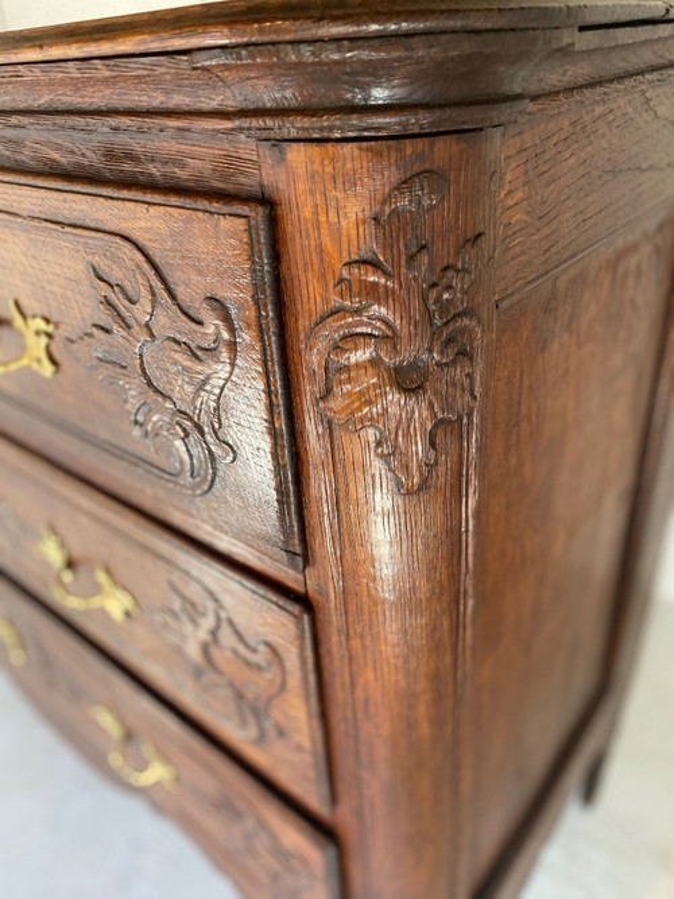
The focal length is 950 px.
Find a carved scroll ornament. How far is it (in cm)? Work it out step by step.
Position in the image: (406, 344)
Opposite edges: (398, 489), (417, 174)
Span in the image = sqrt((417 - 398)^2 + (489 - 174)^2) = 316 px
Physical span ≈ 15.5 cm
Distance = focal length * physical span / span in the image = 950 * 15.5 / 316 = 46.6 cm
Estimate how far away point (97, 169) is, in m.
0.52
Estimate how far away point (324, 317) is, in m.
0.46
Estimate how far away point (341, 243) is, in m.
0.44
